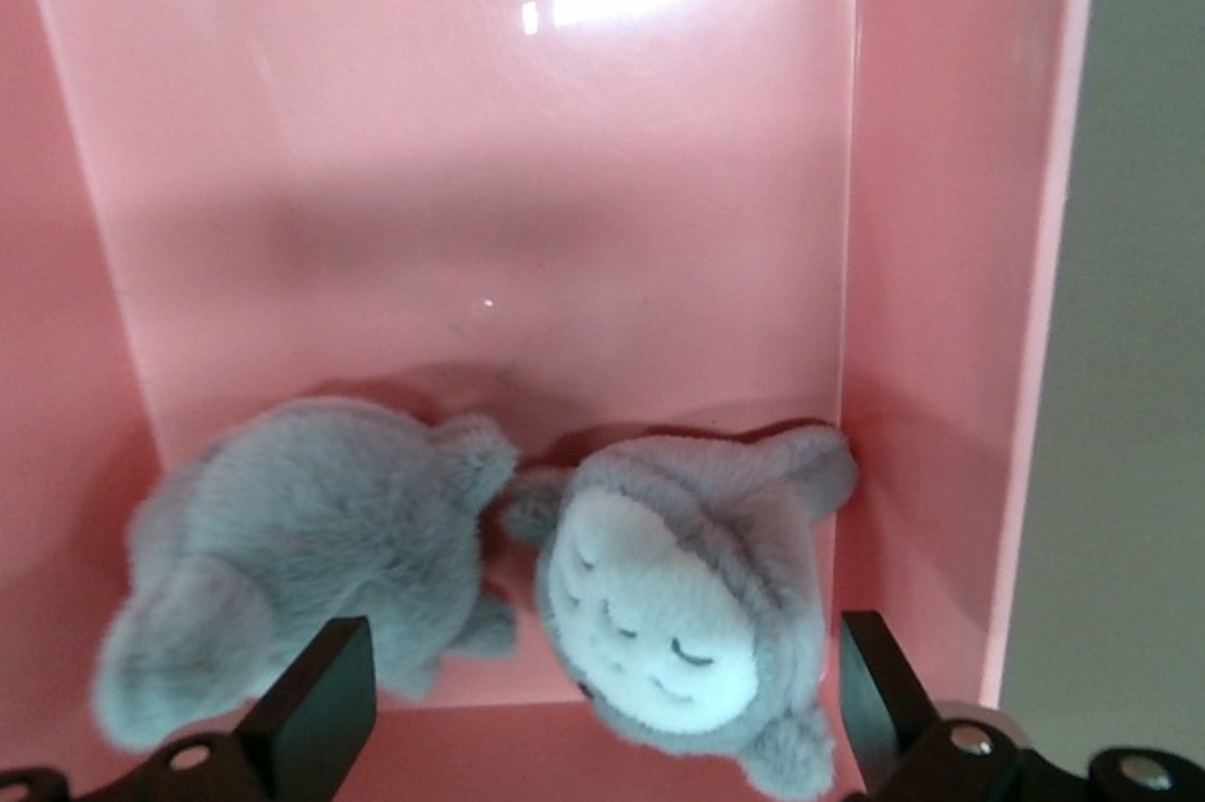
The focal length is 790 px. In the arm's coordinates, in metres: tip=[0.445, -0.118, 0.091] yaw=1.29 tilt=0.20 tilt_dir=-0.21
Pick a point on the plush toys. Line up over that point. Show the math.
Plush toys: pixel (675, 603)
Spot straight below the gripper: (612, 519)
Gap right in the picture ≈ 0.016 m
Gap up in the picture ≈ -0.014 m
Picture right, in the arm's axes = (cos(yaw), sin(yaw)) = (cos(1.29), sin(1.29)) = (0.277, 0.961)
Picture up, in the arm's axes = (-sin(yaw), cos(yaw)) = (-0.961, 0.277)
Move = gap right · picture right + gap up · picture up = 0.016 · (0.277, 0.961) + (-0.014) · (-0.961, 0.277) = (0.018, 0.011) m
New position = tip + move = (0.445, -0.118) + (0.018, 0.011) = (0.463, -0.107) m
Distance to move = √(0.018² + 0.011²) = 0.021 m
Lined up before the move (within 0.02 m)? 0.021 ≥ 0.02, so no
